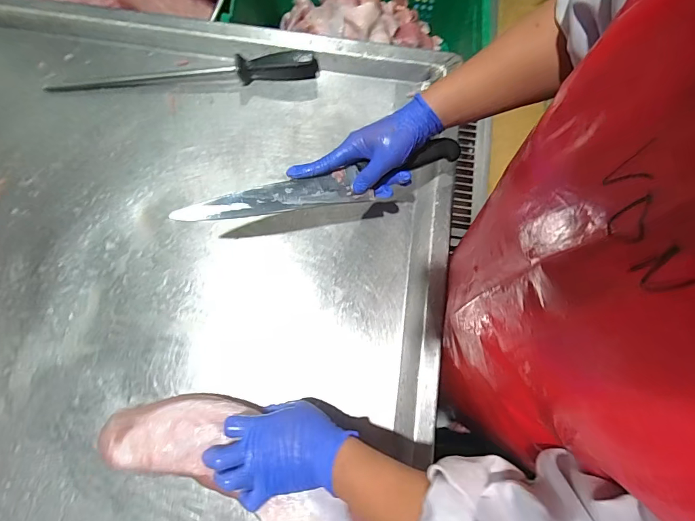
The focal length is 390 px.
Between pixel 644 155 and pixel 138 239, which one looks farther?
pixel 138 239

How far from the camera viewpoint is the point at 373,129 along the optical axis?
0.457m

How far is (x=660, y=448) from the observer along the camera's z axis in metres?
0.176

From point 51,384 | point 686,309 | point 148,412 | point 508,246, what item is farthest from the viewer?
point 51,384

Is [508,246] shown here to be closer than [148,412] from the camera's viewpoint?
Yes

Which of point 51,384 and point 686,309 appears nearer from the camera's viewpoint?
point 686,309

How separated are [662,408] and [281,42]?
0.644 metres

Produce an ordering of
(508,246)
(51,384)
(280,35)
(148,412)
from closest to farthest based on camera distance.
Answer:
(508,246), (148,412), (51,384), (280,35)

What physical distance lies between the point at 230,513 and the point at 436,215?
47.6cm

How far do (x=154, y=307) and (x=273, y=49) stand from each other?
0.424 metres

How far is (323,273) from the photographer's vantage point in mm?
556

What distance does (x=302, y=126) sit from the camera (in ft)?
1.987

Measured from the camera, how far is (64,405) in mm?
513

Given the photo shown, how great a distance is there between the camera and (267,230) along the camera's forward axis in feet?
1.870

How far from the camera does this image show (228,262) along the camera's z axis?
0.564 m

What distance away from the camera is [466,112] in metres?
0.449

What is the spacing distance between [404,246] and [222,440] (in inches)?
13.49

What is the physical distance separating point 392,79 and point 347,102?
0.270 feet

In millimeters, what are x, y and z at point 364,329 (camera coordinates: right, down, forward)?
(25, 98, 551)

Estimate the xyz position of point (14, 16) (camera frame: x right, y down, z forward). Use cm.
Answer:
(-52.2, -38.3, 61.0)

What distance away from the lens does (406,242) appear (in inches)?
22.26

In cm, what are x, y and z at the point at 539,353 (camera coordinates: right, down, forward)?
(12.4, 6.0, 25.1)

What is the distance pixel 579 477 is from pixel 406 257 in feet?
1.097
